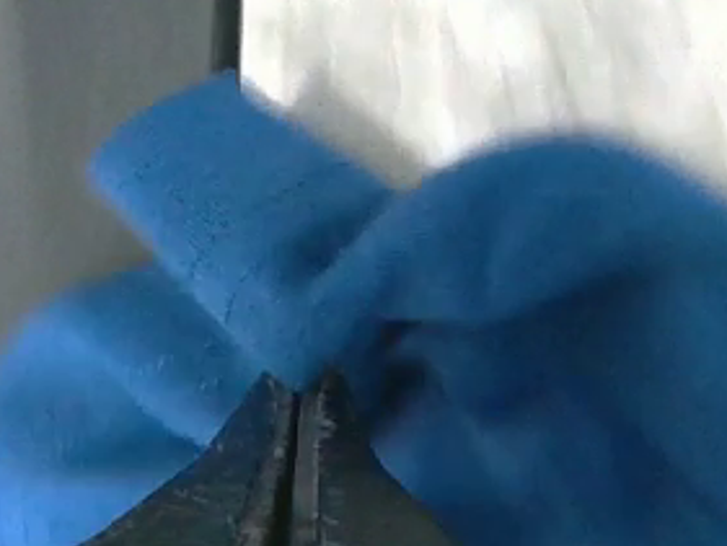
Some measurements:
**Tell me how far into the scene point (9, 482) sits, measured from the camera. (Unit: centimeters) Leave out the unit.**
17.6

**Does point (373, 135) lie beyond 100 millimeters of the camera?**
Yes

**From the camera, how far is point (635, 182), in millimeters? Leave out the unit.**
140

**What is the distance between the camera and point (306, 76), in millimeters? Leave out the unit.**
160

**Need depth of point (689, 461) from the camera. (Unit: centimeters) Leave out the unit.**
14.1

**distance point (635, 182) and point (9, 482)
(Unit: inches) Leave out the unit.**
4.6

